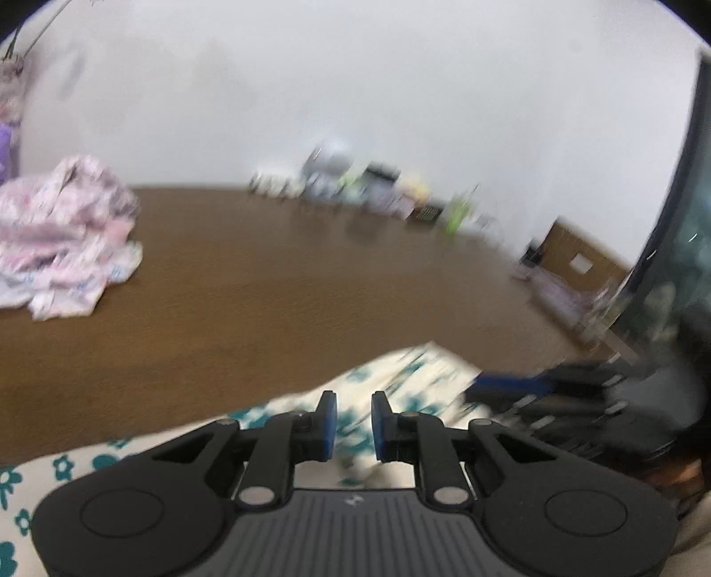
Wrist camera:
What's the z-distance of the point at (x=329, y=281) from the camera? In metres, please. 0.360 m
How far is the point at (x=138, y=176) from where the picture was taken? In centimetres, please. 45.9 cm
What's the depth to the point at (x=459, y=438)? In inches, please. 3.6 in
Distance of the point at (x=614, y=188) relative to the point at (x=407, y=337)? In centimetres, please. 147.5 cm
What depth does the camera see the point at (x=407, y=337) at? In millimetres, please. 316 mm
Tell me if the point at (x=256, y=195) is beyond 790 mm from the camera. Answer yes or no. no
